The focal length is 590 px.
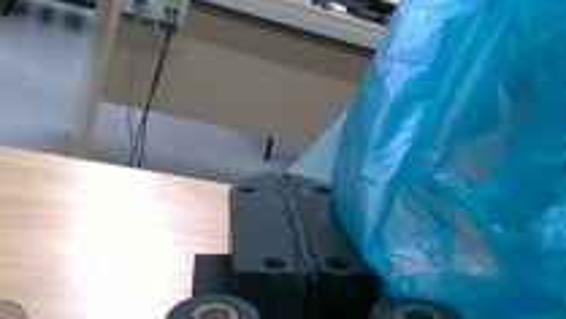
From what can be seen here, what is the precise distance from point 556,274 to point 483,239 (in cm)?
1.0

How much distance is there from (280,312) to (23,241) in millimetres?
359

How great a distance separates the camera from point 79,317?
0.34m

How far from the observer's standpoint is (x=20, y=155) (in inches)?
19.56

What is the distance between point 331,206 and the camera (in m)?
0.10

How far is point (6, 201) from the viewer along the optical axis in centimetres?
42.6

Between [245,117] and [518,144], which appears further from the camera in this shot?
[245,117]

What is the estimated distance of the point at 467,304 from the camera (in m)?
0.08

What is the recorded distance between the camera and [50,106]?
224.0 cm

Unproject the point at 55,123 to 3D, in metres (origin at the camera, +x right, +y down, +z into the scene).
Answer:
(-0.845, -0.135, 2.118)

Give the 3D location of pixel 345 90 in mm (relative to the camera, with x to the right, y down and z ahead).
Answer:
(182, -206, 1812)

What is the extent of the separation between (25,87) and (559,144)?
2511 mm

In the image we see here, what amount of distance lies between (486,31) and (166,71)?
61.93 inches

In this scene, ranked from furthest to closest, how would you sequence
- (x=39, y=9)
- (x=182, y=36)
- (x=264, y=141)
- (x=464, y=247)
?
(x=39, y=9), (x=264, y=141), (x=182, y=36), (x=464, y=247)

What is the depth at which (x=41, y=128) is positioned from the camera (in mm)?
2043

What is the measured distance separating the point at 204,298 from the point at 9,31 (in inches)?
130.11

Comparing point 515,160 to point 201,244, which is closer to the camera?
point 515,160

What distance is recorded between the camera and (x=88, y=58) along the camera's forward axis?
70.85 inches

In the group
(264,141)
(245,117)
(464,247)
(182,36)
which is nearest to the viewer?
(464,247)

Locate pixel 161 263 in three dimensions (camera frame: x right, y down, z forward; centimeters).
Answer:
(-9.0, 7.7, 42.4)

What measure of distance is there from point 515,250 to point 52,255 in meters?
0.36

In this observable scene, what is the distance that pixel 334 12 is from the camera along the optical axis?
1.76 metres

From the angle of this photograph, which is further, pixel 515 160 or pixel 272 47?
pixel 272 47
